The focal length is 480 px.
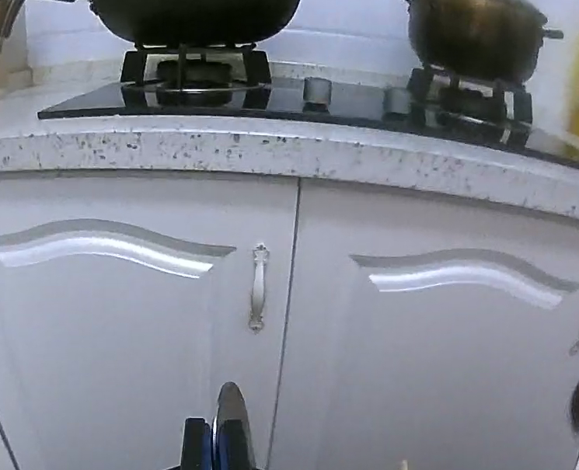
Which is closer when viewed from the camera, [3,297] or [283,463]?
[3,297]

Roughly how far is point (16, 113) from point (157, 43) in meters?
0.221

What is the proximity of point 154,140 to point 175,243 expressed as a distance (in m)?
0.124

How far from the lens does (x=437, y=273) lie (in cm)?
53.6

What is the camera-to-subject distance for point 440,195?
49.2 cm

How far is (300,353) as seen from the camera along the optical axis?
22.78 inches

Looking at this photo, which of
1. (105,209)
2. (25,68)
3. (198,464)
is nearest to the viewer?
(198,464)

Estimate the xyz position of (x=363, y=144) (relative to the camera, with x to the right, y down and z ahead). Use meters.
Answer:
(0.071, -0.088, 0.450)

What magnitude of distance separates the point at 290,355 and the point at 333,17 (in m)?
0.717

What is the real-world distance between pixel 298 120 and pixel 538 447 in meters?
0.630

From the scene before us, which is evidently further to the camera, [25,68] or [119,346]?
[25,68]

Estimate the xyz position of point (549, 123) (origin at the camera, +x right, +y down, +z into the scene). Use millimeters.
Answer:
(625, -288, 1006)

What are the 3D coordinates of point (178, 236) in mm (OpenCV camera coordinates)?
(-120, 1, 510)

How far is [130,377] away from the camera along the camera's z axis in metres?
0.594

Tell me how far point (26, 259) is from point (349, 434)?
0.497m

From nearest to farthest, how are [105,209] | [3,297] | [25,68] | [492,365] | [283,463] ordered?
[105,209]
[3,297]
[492,365]
[283,463]
[25,68]

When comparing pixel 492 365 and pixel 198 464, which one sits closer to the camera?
pixel 198 464

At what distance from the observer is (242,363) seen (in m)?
0.583

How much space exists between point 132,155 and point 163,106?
0.339ft

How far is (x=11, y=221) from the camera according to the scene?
49.5 centimetres

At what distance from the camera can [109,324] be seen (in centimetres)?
55.6

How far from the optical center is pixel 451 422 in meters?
0.629

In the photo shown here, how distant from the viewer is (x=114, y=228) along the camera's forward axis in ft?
1.657
